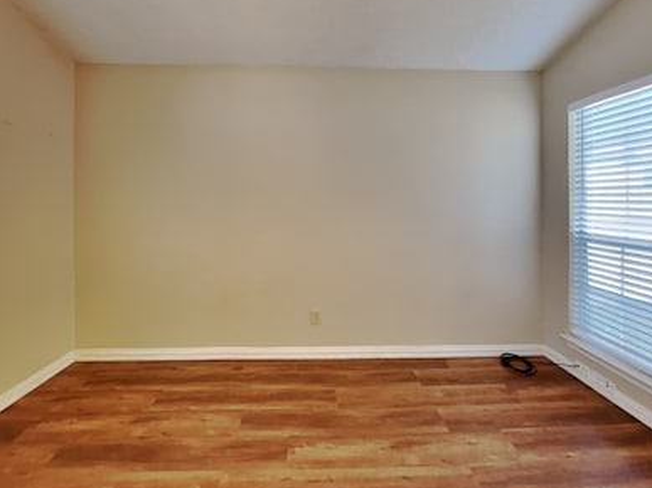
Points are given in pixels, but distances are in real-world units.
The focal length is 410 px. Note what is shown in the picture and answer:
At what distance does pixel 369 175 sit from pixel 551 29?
1.59 m

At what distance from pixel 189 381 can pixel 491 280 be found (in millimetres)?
2404

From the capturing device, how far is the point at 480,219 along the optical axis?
10.8 ft

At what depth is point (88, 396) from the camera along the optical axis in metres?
2.74

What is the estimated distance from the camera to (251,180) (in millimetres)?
3177

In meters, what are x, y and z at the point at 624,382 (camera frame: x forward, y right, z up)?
(2.65, 1.82, -0.83)

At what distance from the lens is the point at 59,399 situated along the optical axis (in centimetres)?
270

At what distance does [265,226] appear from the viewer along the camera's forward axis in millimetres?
3236

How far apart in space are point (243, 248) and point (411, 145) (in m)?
1.57

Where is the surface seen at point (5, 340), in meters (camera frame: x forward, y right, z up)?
(2.56, -1.95, -0.57)

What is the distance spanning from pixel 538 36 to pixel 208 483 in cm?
328

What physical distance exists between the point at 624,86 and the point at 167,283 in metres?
3.40

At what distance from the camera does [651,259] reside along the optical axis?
7.93 ft

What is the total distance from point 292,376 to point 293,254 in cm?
88

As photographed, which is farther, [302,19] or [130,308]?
[130,308]

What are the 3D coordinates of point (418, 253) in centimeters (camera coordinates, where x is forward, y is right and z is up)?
(332, 73, -5)

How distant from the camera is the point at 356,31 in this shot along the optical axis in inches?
103

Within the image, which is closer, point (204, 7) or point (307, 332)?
point (204, 7)

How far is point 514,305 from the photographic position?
3406mm

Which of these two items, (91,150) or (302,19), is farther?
(91,150)

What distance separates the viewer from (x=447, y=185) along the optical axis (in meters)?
3.25
